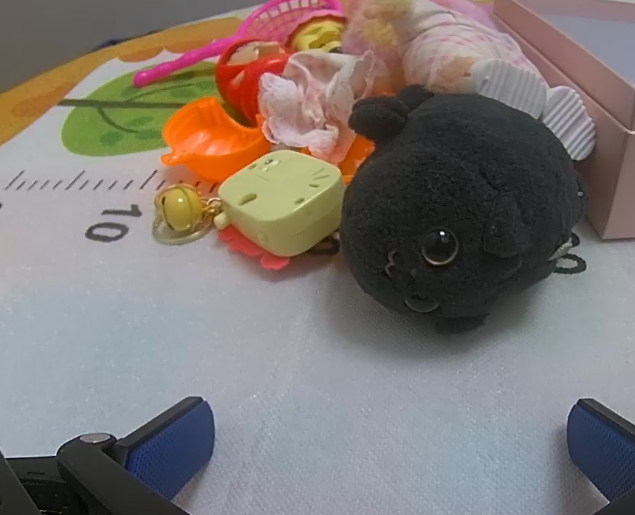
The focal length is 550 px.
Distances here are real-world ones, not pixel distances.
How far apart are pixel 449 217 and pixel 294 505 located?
86 mm

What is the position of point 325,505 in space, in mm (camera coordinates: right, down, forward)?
(1, 64, 132)

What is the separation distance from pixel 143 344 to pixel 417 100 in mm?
130

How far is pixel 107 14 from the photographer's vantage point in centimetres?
123.0

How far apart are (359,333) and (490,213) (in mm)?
63

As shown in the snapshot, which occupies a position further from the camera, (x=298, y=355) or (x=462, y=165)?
(x=298, y=355)

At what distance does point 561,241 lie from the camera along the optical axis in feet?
0.513

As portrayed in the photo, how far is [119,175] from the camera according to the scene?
28.4 cm

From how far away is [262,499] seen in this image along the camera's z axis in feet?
0.443

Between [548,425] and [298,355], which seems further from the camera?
[298,355]

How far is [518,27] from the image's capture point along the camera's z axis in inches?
11.24

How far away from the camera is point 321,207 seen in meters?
0.194

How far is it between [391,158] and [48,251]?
0.557 ft

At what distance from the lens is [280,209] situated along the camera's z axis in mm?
193

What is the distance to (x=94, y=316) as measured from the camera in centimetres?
19.8

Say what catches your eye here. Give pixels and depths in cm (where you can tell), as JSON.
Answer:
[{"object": "bell keyring", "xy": [177, 213]}, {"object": "black plush toy", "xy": [457, 209], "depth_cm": 14.1}, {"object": "pale yellow cube toy", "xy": [281, 201], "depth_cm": 19.6}, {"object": "pink net scoop", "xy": [269, 21]}]

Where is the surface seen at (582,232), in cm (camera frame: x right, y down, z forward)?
(11.1, -1.1, 21.4)

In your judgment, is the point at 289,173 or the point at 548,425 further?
the point at 289,173
